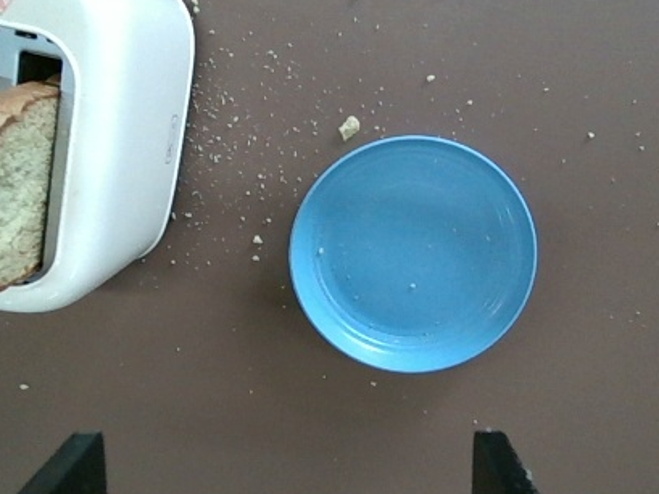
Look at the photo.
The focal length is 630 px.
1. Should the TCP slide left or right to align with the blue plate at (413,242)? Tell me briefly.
Right, no doubt.
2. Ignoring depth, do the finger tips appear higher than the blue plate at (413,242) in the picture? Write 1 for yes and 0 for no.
0.
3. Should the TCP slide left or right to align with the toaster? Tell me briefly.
Left, no doubt.
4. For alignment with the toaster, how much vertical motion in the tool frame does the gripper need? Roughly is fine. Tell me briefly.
6 in up relative to the gripper axis.
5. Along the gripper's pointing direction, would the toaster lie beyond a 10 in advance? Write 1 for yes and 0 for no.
0
